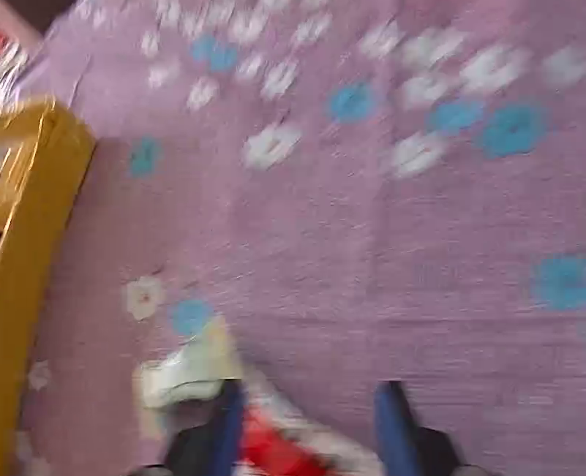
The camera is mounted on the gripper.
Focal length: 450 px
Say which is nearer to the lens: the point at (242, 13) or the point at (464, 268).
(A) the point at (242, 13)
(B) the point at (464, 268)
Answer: B
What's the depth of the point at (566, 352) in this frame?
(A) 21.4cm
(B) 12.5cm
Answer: B
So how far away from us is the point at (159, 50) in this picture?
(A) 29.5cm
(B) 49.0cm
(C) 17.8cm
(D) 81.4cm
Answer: A
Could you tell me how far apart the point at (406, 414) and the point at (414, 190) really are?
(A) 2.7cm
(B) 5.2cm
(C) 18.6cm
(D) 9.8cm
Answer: D
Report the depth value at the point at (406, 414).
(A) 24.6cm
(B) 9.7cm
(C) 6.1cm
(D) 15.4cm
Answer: B
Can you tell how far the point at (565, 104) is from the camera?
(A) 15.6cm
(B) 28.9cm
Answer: A
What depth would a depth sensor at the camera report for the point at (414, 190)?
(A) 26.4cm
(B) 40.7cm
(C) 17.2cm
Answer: C
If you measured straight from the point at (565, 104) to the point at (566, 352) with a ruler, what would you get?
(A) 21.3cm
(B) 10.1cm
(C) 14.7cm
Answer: B
